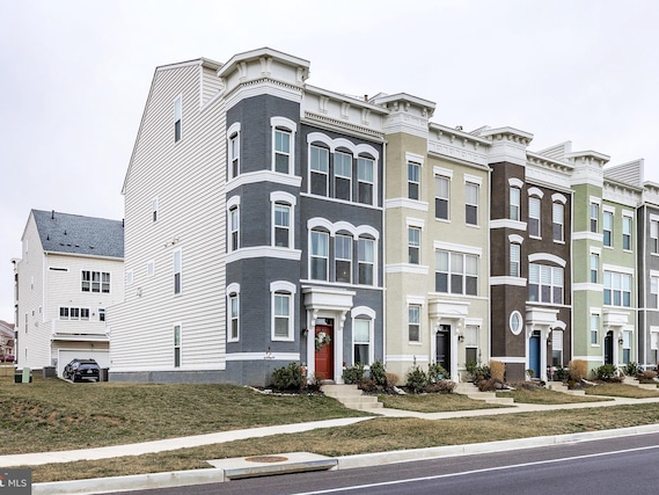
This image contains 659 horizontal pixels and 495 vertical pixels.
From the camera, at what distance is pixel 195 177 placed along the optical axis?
1251 inches

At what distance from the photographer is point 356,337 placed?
96.4ft

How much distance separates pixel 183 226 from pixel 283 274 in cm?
785

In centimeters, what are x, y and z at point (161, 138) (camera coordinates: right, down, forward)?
(-812, -527, 3598)

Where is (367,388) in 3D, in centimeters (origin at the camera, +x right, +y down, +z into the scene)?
(143, 527, 2784)

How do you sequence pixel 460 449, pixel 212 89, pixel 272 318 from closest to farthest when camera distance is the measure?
pixel 460 449, pixel 272 318, pixel 212 89

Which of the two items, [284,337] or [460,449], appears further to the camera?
[284,337]

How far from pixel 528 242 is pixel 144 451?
86.1 ft

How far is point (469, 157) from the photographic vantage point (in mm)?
34223

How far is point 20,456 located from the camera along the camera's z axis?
14.0 meters

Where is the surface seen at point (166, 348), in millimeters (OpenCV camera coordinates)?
(-7276, 4488, 33147)

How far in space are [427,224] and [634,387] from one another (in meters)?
13.9

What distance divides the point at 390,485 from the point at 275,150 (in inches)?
680

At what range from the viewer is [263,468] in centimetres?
1294

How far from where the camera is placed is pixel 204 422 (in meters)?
19.4

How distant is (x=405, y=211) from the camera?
30.7 metres

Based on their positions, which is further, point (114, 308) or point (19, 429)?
point (114, 308)

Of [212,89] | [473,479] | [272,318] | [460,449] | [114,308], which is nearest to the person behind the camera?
[473,479]

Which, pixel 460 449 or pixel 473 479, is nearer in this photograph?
pixel 473 479

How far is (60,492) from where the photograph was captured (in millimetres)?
11062

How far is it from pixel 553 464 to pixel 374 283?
1693 centimetres

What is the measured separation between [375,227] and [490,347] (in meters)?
8.64

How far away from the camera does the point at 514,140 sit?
35.5 meters
